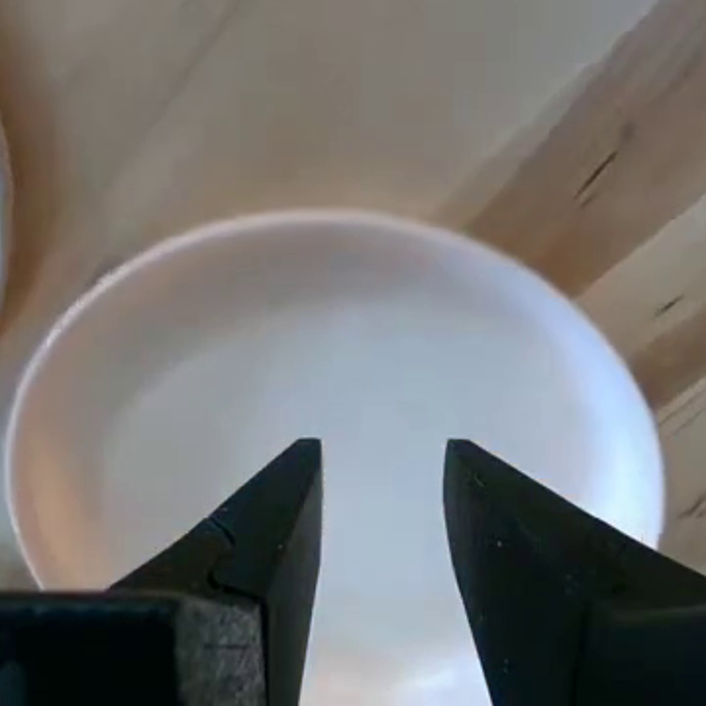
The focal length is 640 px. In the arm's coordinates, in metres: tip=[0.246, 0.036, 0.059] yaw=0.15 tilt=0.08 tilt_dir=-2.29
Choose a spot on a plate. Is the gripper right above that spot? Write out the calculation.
Plate: pixel (340, 326)
Spot straight below the gripper: (387, 325)
Offset right in the image ≈ -0.013 m
Offset up in the image ≈ -0.001 m
Image right, in the arm's axes = (cos(yaw), sin(yaw)) = (cos(0.15), sin(0.15)) = (0.989, 0.149)
Image up, in the arm's axes = (-sin(yaw), cos(yaw)) = (-0.149, 0.989)
Move = offset right × image right + offset up × image up = -0.013 × (0.989, 0.149) + (-0.001) × (-0.149, 0.989) = (-0.013, -0.003) m
Target = tip + move = (0.246, 0.036) + (-0.013, -0.003) = (0.233, 0.033) m
Length of the move = √((-0.013)² + (-0.003)²) = 0.013 m
Lined up (within 0.02 m)? 0.013 < 0.02, so yes
